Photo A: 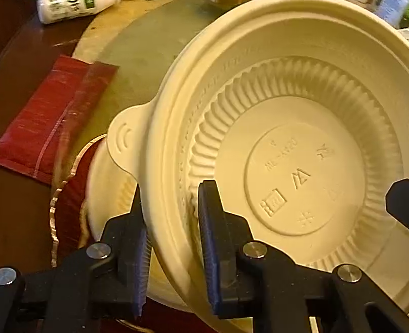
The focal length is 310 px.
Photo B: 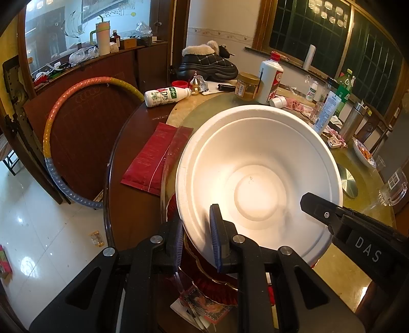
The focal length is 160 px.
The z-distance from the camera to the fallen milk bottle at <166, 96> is 42 centimetres.
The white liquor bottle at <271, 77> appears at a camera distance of 39 centimetres.
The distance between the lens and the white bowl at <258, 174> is 16 centimetres.
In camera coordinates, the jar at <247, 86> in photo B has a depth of 42 centimetres.
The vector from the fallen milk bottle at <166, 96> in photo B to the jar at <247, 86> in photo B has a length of 25 centimetres.
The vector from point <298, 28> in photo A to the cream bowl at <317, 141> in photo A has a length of 6 centimetres.
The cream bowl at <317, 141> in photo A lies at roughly 16 centimetres from the camera.
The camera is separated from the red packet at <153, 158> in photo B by 28 centimetres.
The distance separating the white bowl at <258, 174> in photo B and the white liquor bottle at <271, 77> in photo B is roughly 41 centimetres.
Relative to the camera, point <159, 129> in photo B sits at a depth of 34 centimetres.
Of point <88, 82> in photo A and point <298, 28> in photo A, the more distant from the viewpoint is point <88, 82> in photo A.
